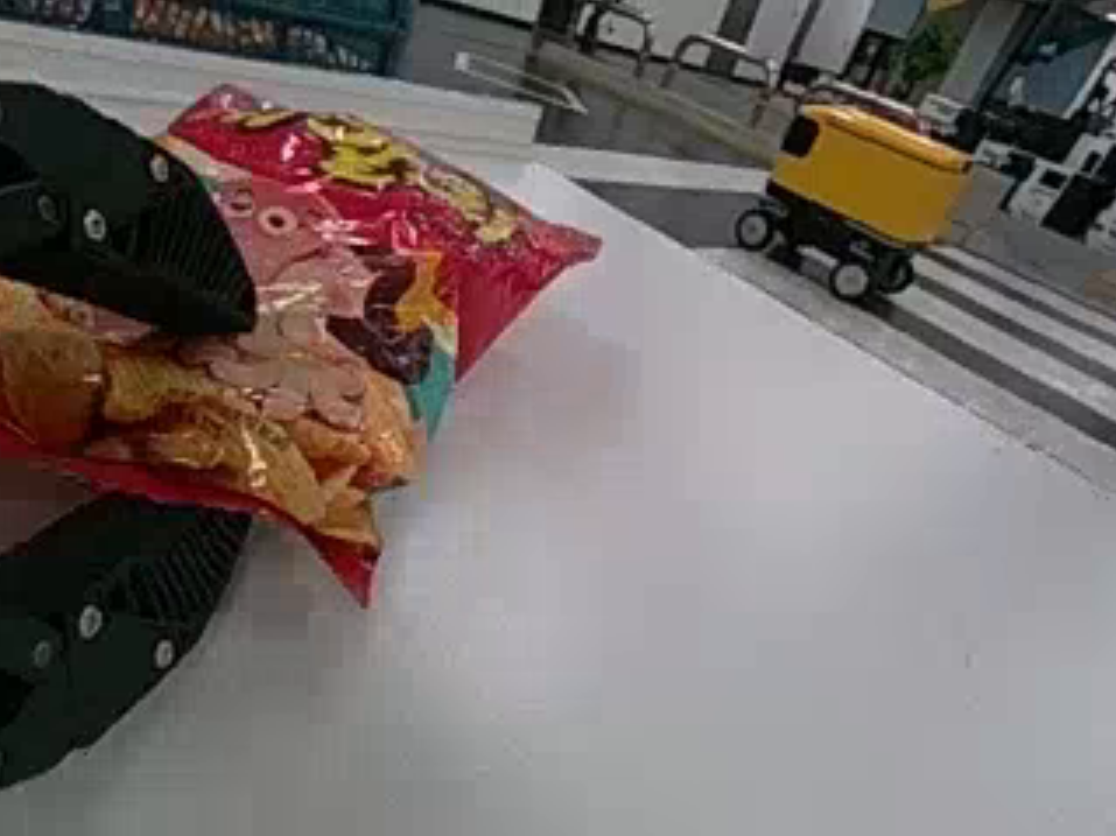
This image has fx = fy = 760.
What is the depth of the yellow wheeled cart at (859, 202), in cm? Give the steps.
Real size ≈ 75.1 cm
Edges: (777, 160), (929, 239)
Size in the image = √((929 − 777)² + (239 − 160)²) = 171 px
Depth = focal length × real size / size in the image = 760 × 75.1 / 171 = 333.8 cm
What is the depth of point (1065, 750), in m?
0.216
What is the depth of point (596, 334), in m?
0.375
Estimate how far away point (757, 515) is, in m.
0.275
